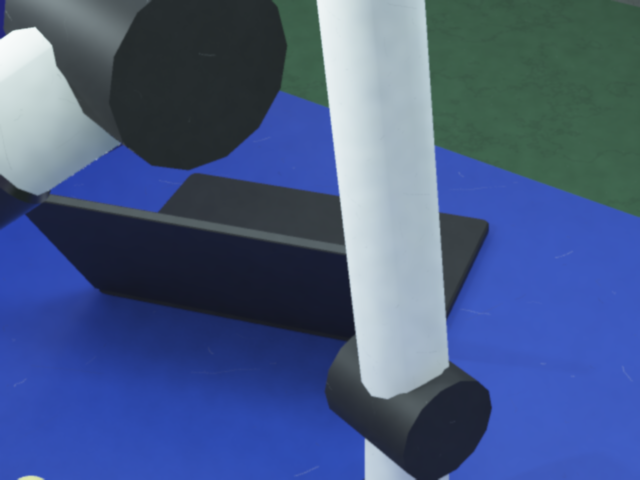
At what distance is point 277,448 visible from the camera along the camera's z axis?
1103 millimetres

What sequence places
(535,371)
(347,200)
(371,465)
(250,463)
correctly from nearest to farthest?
(347,200) < (371,465) < (250,463) < (535,371)

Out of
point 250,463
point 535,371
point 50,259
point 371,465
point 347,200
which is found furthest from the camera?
point 50,259

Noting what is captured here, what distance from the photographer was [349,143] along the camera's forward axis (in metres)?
0.787

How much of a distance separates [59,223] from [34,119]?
632 mm

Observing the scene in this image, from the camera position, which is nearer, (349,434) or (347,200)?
(347,200)

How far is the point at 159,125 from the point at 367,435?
45.8 centimetres

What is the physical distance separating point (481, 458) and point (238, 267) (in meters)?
0.246

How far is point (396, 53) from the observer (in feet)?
2.452

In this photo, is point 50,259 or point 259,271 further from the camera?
point 50,259

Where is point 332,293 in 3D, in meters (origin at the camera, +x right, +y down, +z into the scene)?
(0.010, 0.043, 1.115)

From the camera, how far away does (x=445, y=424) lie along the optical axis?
899mm

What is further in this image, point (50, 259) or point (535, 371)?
point (50, 259)

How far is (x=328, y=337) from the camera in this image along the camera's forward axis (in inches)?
48.14

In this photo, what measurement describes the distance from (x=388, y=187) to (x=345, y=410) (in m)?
0.197

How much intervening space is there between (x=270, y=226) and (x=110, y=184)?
205 mm

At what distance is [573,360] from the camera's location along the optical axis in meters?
1.189

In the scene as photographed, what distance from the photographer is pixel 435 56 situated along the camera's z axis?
3589mm

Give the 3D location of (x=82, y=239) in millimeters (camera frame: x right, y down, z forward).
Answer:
(-200, 0, 1164)

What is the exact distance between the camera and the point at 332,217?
4.506ft

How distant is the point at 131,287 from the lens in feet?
4.114

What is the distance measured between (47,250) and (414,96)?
0.676 metres

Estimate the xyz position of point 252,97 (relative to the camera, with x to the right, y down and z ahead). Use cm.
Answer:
(-2.6, -5.4, 52.5)
